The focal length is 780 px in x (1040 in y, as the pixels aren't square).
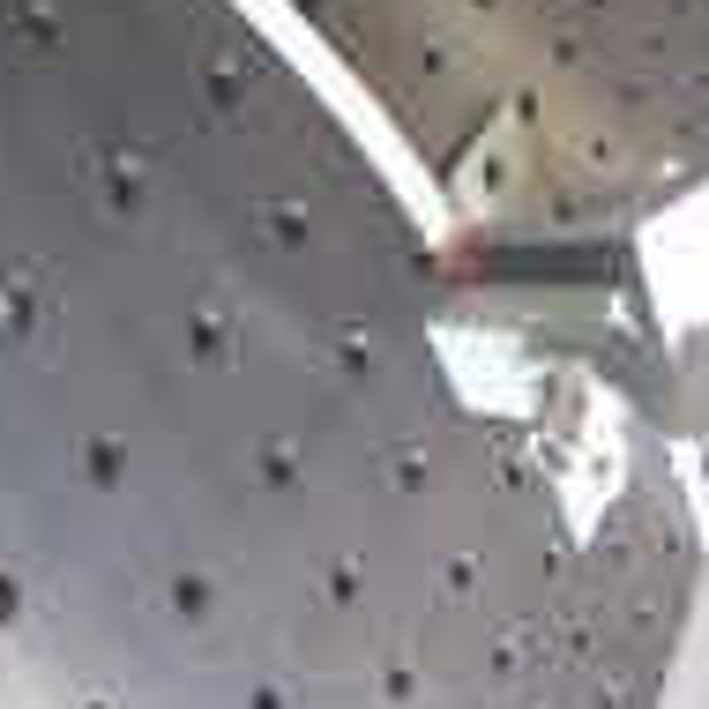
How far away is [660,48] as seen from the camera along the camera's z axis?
0.801 ft

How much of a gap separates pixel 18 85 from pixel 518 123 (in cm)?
11.9

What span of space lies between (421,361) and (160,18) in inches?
3.05

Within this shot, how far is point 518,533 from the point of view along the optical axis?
0.629 feet

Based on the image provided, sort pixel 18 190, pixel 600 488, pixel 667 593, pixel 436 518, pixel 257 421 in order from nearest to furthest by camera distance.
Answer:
pixel 18 190 → pixel 257 421 → pixel 436 518 → pixel 600 488 → pixel 667 593

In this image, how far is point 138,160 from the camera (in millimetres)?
128

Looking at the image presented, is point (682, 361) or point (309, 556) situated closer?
point (309, 556)

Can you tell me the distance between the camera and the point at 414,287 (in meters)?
0.168

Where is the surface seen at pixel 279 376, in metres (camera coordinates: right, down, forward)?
(-0.014, 0.003, 0.146)

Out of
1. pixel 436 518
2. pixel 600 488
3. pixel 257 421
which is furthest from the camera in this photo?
pixel 600 488

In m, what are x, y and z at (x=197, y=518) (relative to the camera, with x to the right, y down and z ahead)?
(-0.028, 0.022, 0.135)

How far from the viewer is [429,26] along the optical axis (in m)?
0.172

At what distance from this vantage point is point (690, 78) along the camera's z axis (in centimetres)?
25.6

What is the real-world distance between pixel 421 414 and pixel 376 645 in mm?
39

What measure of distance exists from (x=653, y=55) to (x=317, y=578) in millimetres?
172

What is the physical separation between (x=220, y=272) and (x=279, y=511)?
0.117ft

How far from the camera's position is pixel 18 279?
11.5cm

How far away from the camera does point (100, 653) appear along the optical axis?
12.3cm

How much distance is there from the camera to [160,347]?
0.131 m

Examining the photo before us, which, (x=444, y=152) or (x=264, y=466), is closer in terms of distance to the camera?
(x=264, y=466)

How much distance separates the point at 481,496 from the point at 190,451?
7.7cm

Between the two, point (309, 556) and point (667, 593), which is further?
point (667, 593)

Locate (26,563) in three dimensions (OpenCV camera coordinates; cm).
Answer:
(-5.2, 2.5, 11.5)
